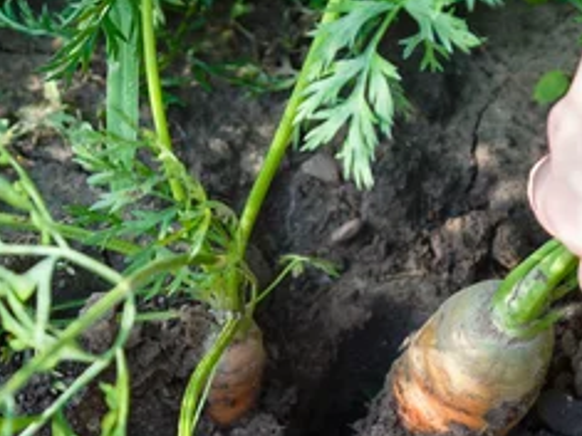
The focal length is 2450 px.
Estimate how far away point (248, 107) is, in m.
0.692
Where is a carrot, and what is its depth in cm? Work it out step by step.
Pixel: (481, 353)
Endpoints: (414, 432), (568, 253)
Span in pixels = sqrt((568 - 414)^2 + (432 - 253)^2) = 236 px
Real span ≈ 6.1 cm
Depth = focal length * real span / span in pixels = 2450 * 6.1 / 236 = 63.3 cm
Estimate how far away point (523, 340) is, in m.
0.631
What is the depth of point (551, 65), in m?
0.696
